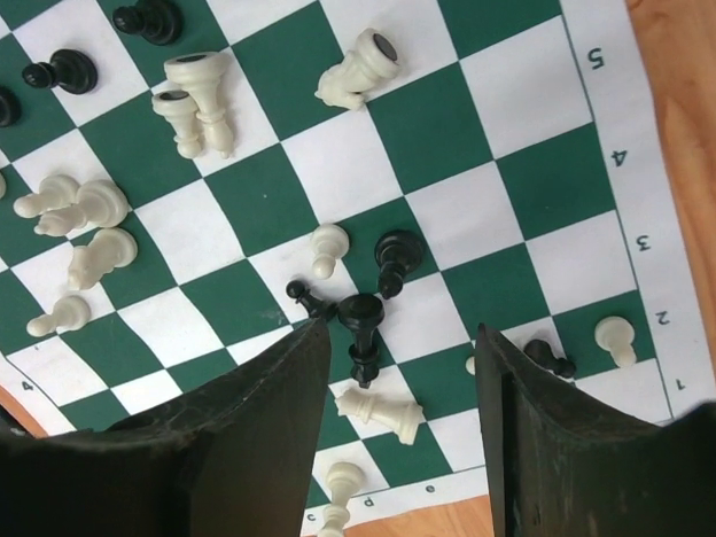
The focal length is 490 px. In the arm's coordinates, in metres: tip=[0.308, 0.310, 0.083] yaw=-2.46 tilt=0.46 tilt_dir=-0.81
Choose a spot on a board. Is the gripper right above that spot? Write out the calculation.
Board: pixel (493, 155)
Going straight down, the gripper lands at: (410, 274)
Offset right in the image ≈ 0.031 m
Offset up in the image ≈ 0.042 m
Image right, in the arm's axes = (cos(yaw), sin(yaw)) = (cos(-2.46), sin(-2.46)) = (-0.777, -0.630)
Image up, in the arm's axes = (-sin(yaw), cos(yaw)) = (0.630, -0.777)
Move = offset right · image right + offset up · image up = 0.031 · (-0.777, -0.630) + 0.042 · (0.630, -0.777) = (0.002, -0.052) m
Goal = tip + move = (0.308, 0.310) + (0.002, -0.052) = (0.310, 0.258) m
Distance to move = √(0.002² + (-0.052)²) = 0.052 m
Lined up (within 0.02 m)? 0.052 ≥ 0.02, so no
